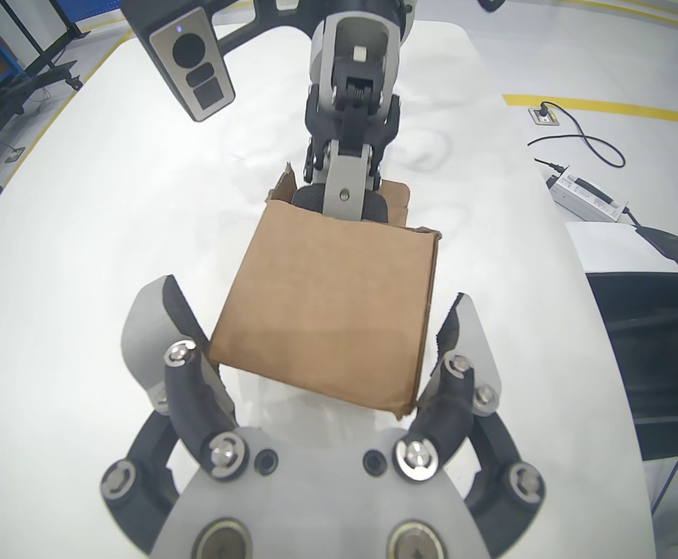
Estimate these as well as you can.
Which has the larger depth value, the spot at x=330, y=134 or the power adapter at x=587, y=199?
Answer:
Probably the power adapter at x=587, y=199.
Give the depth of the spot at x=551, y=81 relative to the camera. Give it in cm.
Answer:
The camera is 125.6 centimeters from the spot at x=551, y=81.
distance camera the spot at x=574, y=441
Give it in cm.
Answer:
It's roughly 14.4 centimeters from the lens.
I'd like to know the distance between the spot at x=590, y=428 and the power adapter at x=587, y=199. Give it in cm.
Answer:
Straight line: 111.3 centimeters.
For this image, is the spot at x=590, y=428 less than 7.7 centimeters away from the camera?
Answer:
no
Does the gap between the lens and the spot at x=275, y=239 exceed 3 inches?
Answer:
yes
